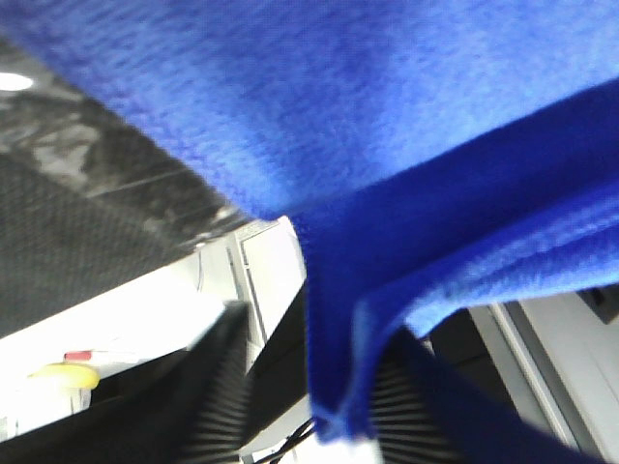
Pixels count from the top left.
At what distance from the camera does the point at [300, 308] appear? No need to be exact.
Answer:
about 30 cm
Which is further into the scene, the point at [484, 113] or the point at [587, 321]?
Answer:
the point at [587, 321]
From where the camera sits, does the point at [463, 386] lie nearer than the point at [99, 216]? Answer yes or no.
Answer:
yes
